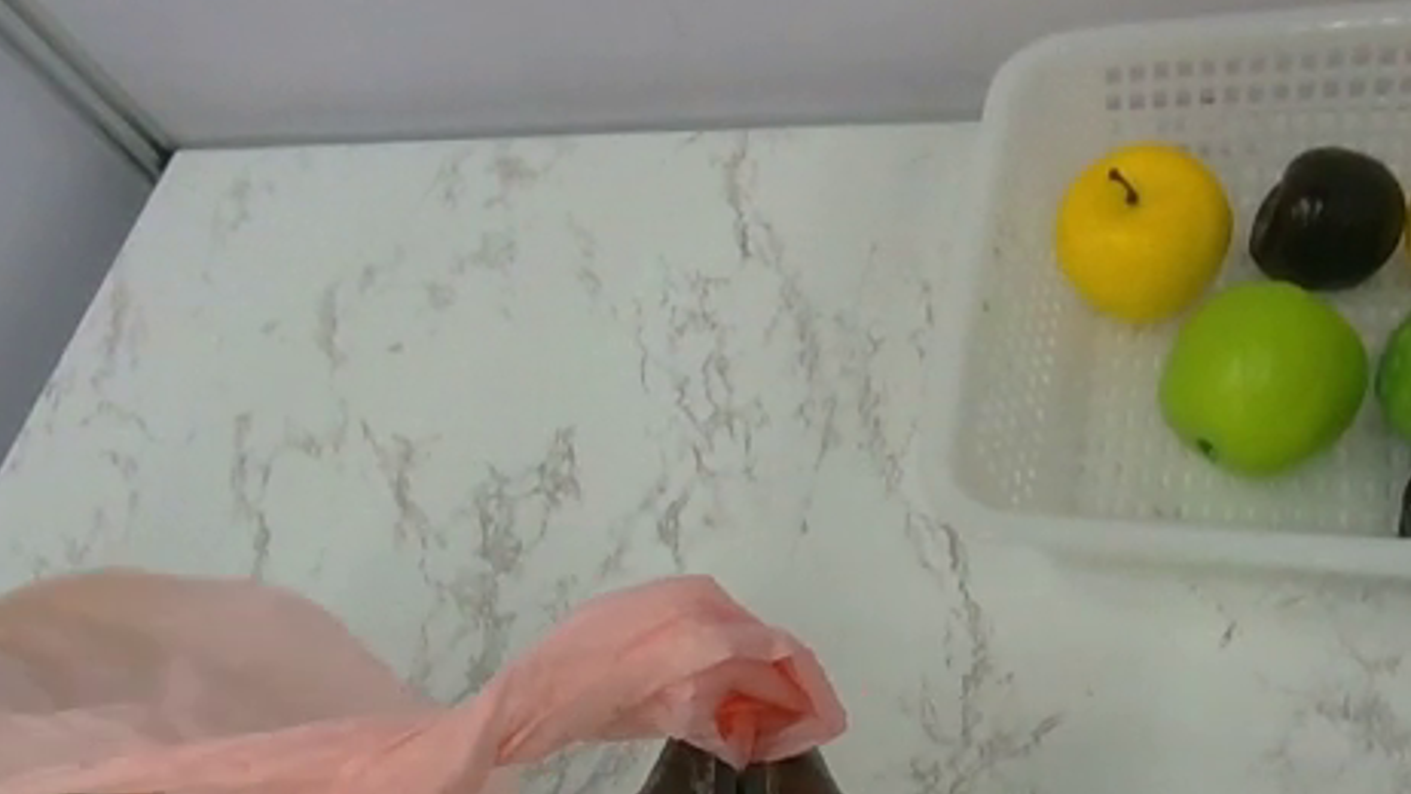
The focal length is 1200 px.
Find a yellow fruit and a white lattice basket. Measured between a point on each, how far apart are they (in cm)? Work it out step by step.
Yellow fruit: pixel (1146, 215), depth ≈ 53.2 cm
White lattice basket: pixel (1052, 450), depth ≈ 56.0 cm
Difference in the image plane ≈ 10.9 cm
Depth difference = 56.0 − 53.2 = 2.8 cm
Total distance = √(difference in the image plane² + depth difference²) = √(10.9² + 2.8²) = 11.3 cm
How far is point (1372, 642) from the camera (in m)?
0.493
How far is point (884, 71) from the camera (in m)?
0.696
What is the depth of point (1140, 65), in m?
0.544
